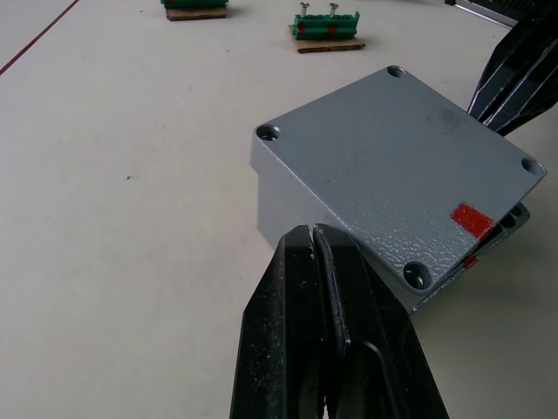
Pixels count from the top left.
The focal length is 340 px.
[request] What's the spatial distance between point column 421, row 250 and point column 61, row 301, in inches? Answer in a sentence.
[reply] Between point column 421, row 250 and point column 61, row 301, the distance is 4.9 inches.
[request] depth from camera for point column 15, row 308
Give it in inches. Answer in a sentence.
[reply] Measured from the camera, point column 15, row 308 is 4.8 inches away.
[request] What distance separates point column 243, row 273 from the camera, in inches? Answer in a sentence.
[reply] Relative to the camera, point column 243, row 273 sits at a depth of 5.5 inches.
